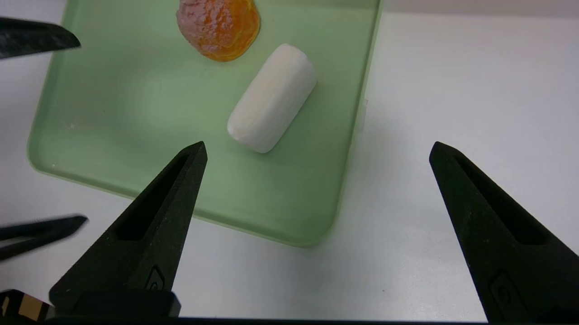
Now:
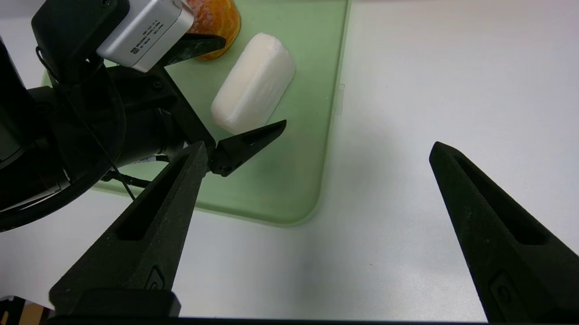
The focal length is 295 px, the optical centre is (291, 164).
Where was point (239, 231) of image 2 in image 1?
[249, 247]
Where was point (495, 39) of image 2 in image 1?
[536, 65]
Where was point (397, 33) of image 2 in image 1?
[429, 49]
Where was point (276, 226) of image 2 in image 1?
[288, 246]
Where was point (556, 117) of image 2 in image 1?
out of view
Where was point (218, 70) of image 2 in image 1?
[234, 75]
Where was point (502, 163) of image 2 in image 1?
[533, 200]
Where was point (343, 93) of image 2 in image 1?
[366, 110]
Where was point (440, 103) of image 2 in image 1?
[470, 130]
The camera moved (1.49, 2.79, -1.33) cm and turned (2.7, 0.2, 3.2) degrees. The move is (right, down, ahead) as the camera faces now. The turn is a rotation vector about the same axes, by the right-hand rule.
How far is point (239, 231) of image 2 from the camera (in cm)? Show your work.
Match in image 1: (249, 247)
Lens distortion: small
With the camera's turn undone = (249, 247) rotated by (-2.7, -0.2, -3.2) degrees = (252, 265)
Parallax in y = 265 - 231 = 34 px
Pixels from centre = 265 - 164 = 101 px
Depth = (focal length * move down - pixels from centre * move ahead) / parallax = (295 * 2.79 - 101 * (-1.33)) / 34 = (823.05 - (-134.33)) / 34 = 957.38 / 34 = 28.2 cm
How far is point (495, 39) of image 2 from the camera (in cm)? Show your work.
Match in image 1: (536, 65)
Lens distortion: small
With the camera's turn undone = (536, 65) rotated by (-2.7, -0.2, -3.2) degrees = (525, 67)
Parallax in x = 525 - 495 = 30 px
Pixels from centre = 525 - 291 = 234 px
Depth = (focal length * move right - pixels from centre * move ahead) / parallax = (295 * 1.49 - 234 * (-1.33)) / 30 = (439.55 - (-311.22)) / 30 = 750.77 / 30 = 25.0 cm
